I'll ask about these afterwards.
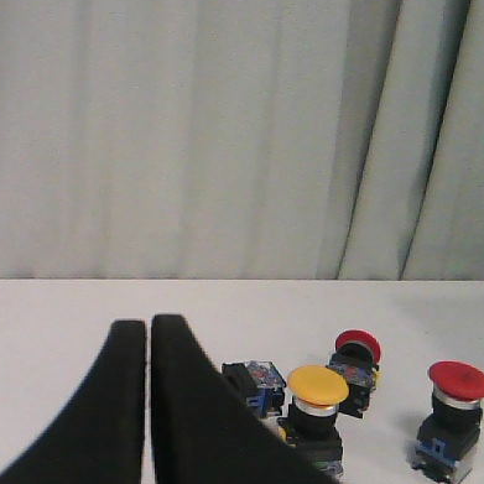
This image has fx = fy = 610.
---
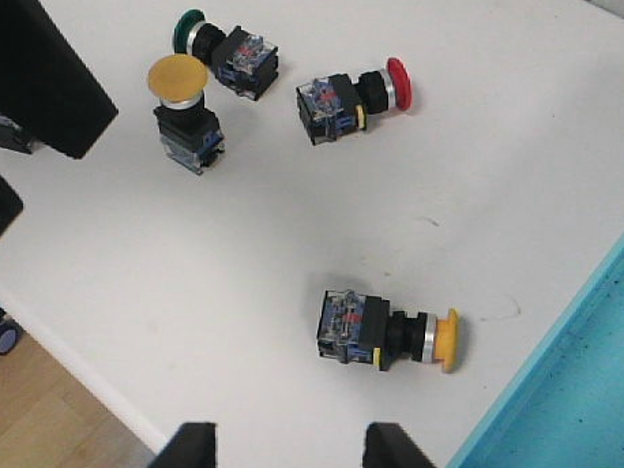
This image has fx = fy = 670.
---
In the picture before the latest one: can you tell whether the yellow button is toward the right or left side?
Right.
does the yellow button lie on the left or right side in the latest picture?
Left.
